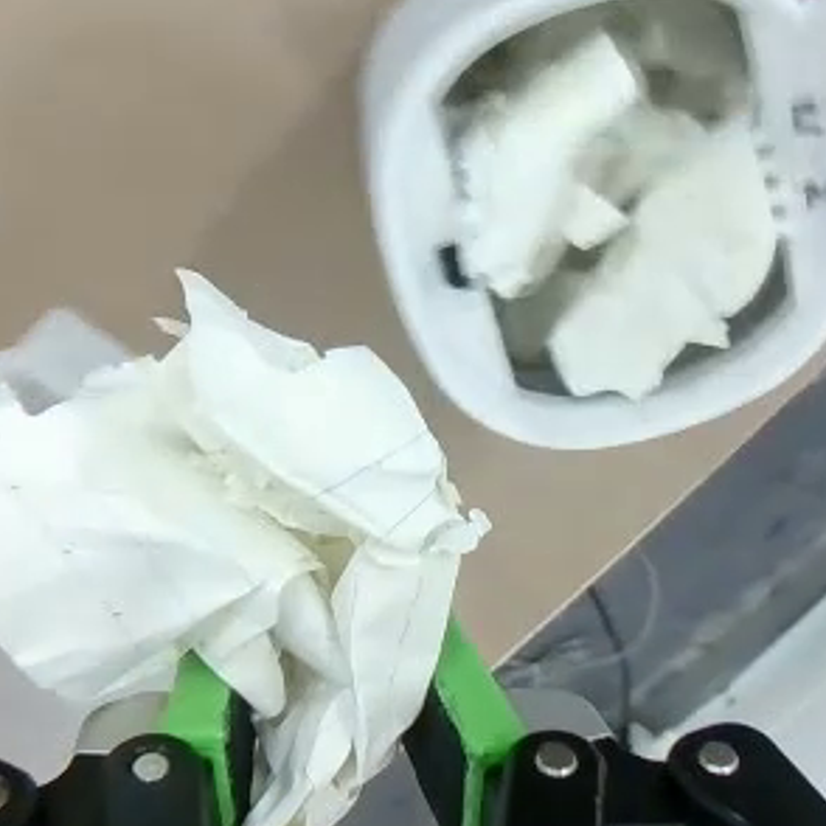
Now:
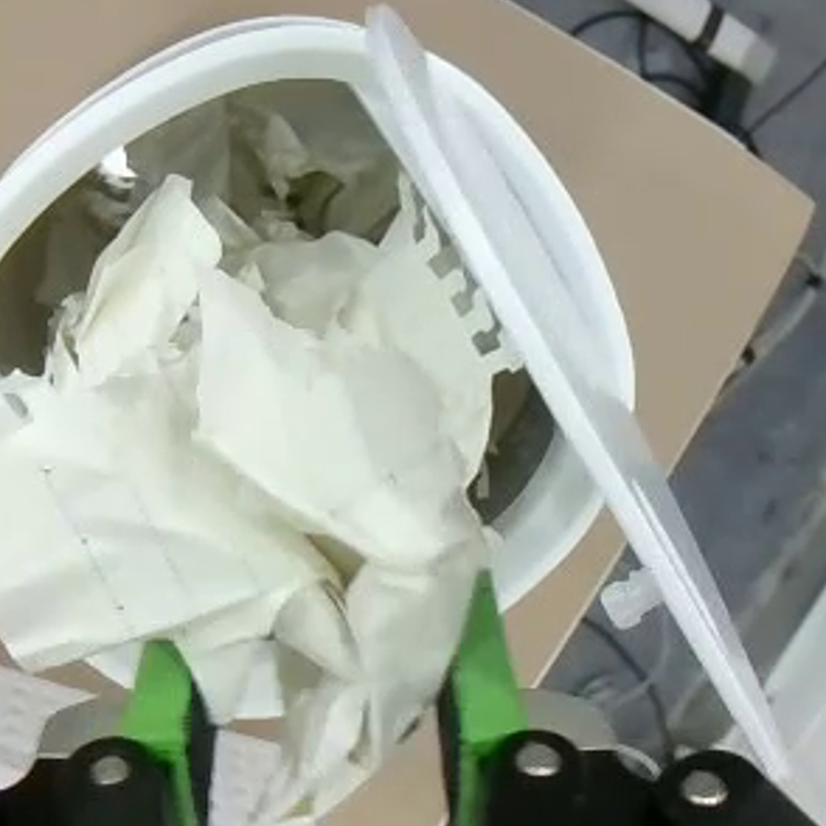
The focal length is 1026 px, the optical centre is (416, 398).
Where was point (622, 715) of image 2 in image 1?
[585, 680]
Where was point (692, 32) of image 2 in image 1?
out of view
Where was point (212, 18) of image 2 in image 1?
out of view
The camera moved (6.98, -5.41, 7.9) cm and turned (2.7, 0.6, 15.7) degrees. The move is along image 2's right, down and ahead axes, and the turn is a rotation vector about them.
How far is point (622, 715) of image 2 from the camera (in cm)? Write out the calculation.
Same point in image 1: (585, 680)
Lens distortion: too large to triangulate
Depth by eye ≈ 158.9 cm
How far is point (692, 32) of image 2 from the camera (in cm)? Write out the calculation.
Same point in image 1: out of view, so can't triangulate
Depth by eye ≈ 119.1 cm
